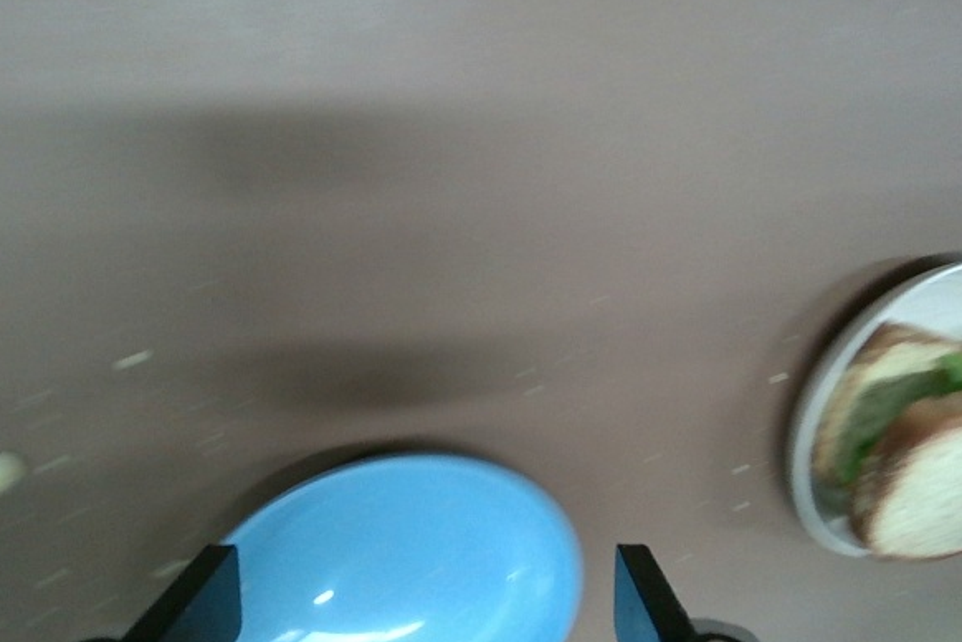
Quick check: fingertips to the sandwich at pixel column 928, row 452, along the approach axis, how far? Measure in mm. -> 164 mm.
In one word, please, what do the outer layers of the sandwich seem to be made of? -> Bread
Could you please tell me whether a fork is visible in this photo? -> No, there isn't one.
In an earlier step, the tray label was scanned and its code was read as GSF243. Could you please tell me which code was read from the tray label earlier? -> The code read from the tray label was GSF243.
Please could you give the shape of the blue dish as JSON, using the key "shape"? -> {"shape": "round"}
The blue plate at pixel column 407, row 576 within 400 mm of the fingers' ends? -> Yes.
